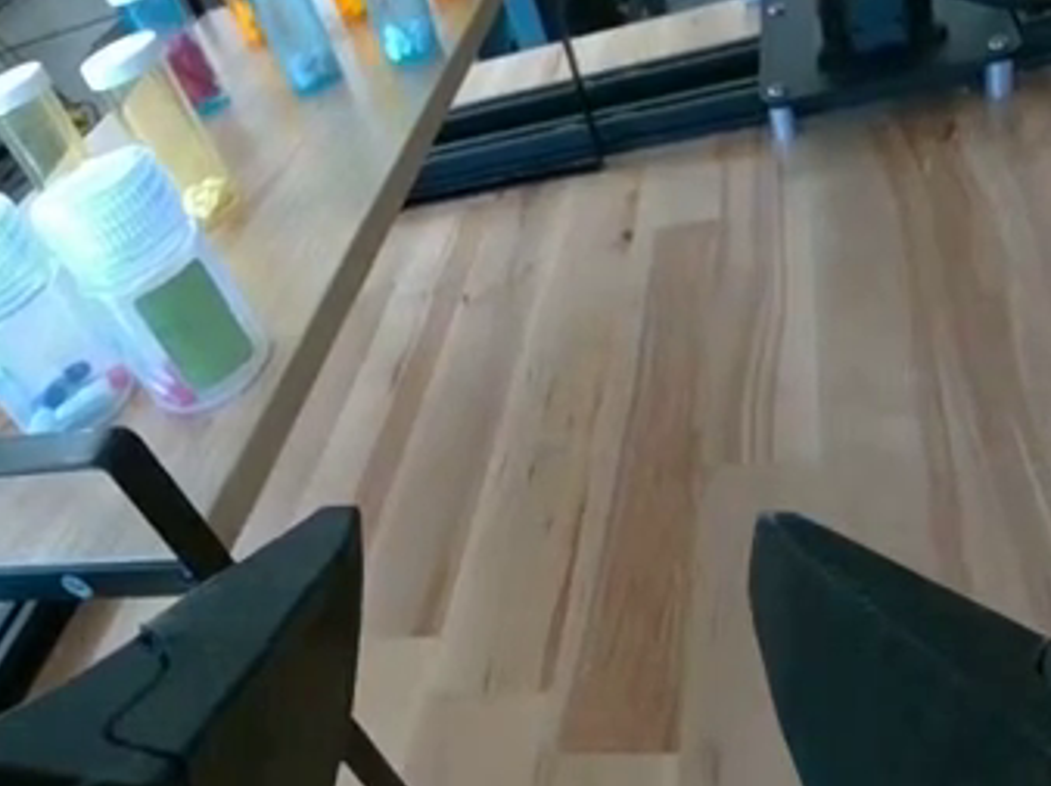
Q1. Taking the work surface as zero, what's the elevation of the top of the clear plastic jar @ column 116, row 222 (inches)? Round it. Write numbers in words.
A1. eight inches

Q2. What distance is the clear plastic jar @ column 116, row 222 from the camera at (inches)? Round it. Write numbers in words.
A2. nine inches

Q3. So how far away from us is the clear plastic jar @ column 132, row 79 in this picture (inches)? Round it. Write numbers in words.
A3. twelve inches

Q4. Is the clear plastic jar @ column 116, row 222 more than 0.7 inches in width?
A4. yes

